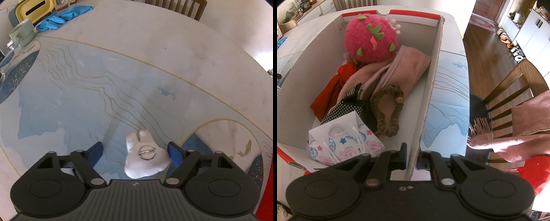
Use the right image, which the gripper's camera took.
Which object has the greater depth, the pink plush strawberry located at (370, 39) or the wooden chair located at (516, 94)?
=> Probably the wooden chair.
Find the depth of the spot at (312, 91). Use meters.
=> About 0.179 meters from the camera.
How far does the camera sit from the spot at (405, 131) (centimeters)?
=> Estimated at 19.8 centimeters.
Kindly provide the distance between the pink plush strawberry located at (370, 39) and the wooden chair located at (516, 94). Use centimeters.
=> They're about 51.0 centimeters apart.
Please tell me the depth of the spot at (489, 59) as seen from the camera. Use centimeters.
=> Depth: 142.5 centimeters.
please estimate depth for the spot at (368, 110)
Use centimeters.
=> Close to 16.7 centimeters.
